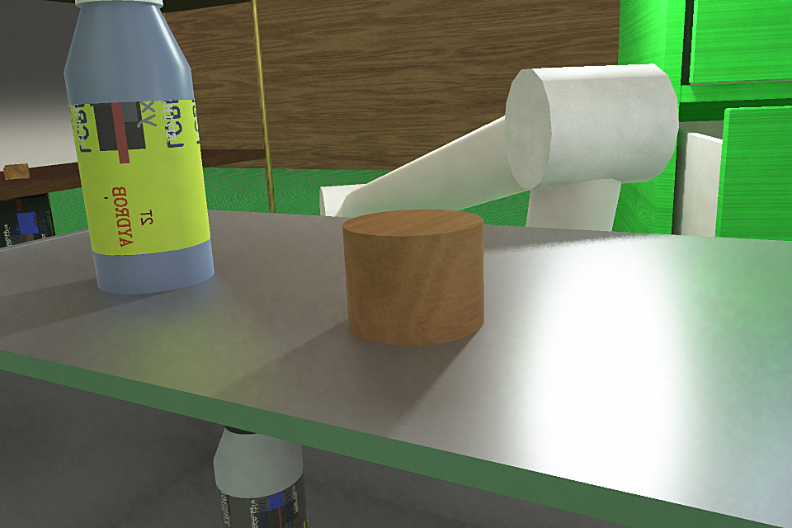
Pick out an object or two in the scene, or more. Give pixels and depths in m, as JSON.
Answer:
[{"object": "bottle", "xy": [259, 481], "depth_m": 0.319}]

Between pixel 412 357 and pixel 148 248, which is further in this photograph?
pixel 148 248

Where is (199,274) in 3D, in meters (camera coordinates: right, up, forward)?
(-0.077, -0.004, 0.259)

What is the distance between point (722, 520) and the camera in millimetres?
107

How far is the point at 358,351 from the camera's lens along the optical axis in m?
0.183

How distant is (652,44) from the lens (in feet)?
1.910

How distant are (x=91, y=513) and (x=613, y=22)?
10.988ft

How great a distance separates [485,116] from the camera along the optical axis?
3.626 meters

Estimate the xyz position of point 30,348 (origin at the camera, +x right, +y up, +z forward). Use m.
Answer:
(-0.108, -0.025, 0.196)

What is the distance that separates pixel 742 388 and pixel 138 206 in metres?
0.201

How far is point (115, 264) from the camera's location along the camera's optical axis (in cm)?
24.6

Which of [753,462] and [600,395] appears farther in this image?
[600,395]

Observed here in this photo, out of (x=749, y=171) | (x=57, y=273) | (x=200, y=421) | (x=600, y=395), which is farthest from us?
(x=200, y=421)

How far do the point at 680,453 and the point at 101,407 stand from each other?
35.9 centimetres

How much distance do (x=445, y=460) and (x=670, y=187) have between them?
0.490 meters

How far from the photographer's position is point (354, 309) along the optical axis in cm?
19.3

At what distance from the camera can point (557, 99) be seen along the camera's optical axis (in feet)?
1.157

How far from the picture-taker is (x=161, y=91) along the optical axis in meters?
0.236
